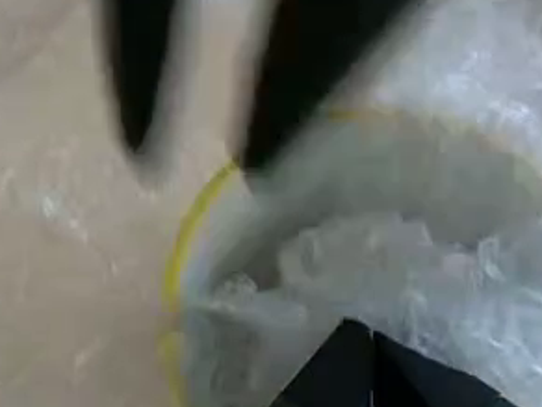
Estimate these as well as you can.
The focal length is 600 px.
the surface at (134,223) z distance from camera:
174 millimeters
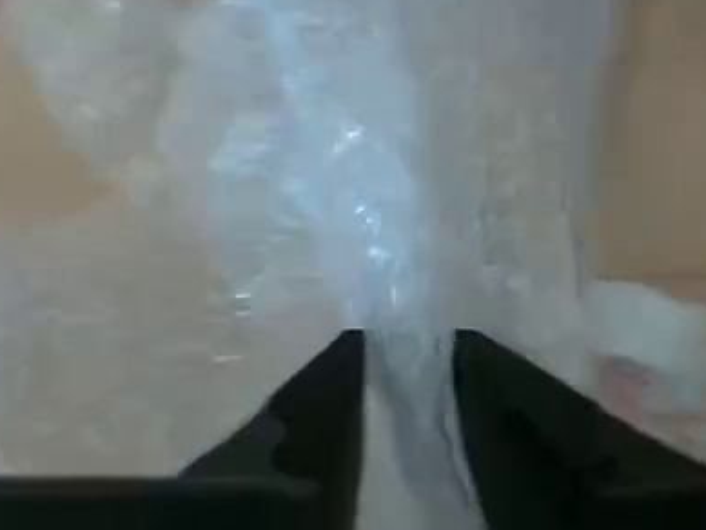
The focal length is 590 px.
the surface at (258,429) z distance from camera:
68 millimeters
